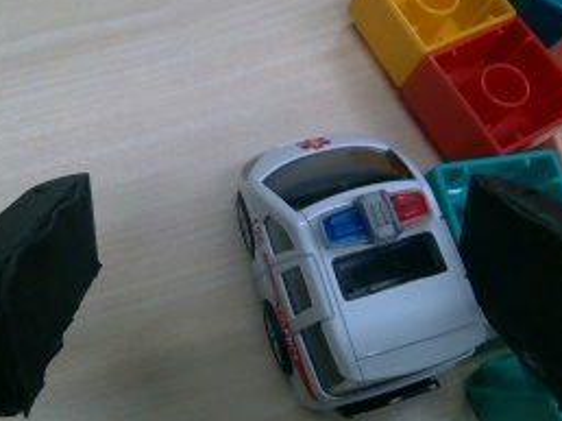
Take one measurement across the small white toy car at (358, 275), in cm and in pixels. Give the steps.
True span ~ 6.0 cm
Endpoints: (313, 139), (399, 398)
Span in the image = sqrt((399 - 313)**2 + (398 - 139)**2) = 273 px
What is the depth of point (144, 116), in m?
0.140
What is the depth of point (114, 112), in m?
0.140
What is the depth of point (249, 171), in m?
0.117
